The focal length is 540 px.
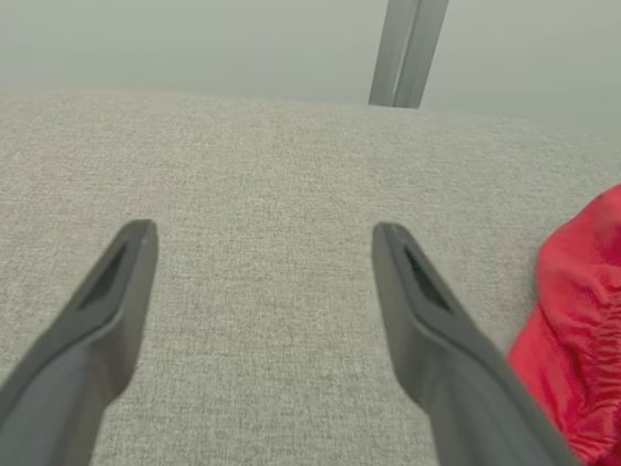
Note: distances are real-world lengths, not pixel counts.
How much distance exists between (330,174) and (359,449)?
0.184 m

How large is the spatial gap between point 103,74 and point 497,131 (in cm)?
54.3

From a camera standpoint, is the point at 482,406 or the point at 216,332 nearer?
the point at 482,406

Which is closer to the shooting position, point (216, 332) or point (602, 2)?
point (216, 332)

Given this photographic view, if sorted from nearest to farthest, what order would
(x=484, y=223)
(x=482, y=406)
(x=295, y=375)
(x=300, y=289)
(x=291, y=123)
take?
(x=482, y=406) → (x=295, y=375) → (x=300, y=289) → (x=484, y=223) → (x=291, y=123)

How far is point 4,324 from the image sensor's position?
0.728 feet

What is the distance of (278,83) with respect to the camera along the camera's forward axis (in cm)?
76.1

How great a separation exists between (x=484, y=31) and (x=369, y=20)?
0.158 metres

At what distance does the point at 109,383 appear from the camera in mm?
80

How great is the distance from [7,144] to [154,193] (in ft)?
0.414

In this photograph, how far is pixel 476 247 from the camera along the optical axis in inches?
11.97

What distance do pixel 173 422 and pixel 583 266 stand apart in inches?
7.30

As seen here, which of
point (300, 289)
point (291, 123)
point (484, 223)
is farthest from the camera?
point (291, 123)

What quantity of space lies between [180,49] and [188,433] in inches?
24.76

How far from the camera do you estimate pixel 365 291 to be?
0.869 ft

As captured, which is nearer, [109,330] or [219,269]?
[109,330]

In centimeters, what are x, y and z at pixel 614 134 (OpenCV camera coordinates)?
(24.9, -8.2, 46.7)

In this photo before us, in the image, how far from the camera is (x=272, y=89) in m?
0.765

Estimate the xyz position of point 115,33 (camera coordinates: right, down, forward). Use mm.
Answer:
(-263, -272, 697)

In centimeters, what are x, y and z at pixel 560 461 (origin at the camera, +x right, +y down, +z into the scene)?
(2.9, 2.7, 6.7)

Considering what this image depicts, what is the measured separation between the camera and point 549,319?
9.50 inches

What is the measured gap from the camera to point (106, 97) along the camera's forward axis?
42.4 cm

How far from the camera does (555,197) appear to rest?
35.7cm
